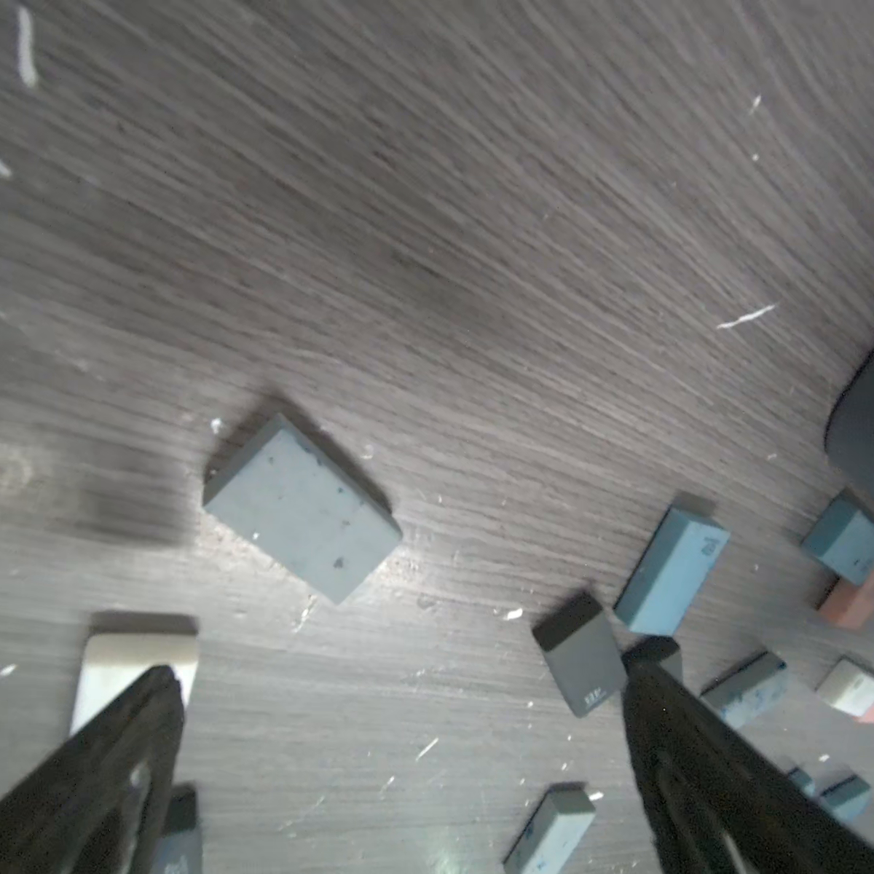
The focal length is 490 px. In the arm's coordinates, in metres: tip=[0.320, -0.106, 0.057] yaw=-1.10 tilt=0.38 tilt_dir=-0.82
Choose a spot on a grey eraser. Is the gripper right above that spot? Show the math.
Grey eraser: at (302, 508)
Going straight down, the gripper lands at: (346, 586)
Error right in the image ~ -0.011 m
Error up in the image ~ 0.023 m
Image right, in the arm's axes = (cos(yaw), sin(yaw)) = (cos(-1.10), sin(-1.10)) = (0.454, -0.891)
Image up, in the arm's axes = (-sin(yaw), cos(yaw)) = (0.891, 0.454)
Move = error right * image right + error up * image up = -0.011 * (0.454, -0.891) + 0.023 * (0.891, 0.454) = (0.015, 0.020) m
Goal = tip + move = (0.320, -0.106) + (0.015, 0.020) = (0.335, -0.086) m
Length of the move = sqrt(0.015**2 + 0.020**2) = 0.025 m
Lined up (within 0.02 m)? 0.025 >= 0.02, so no
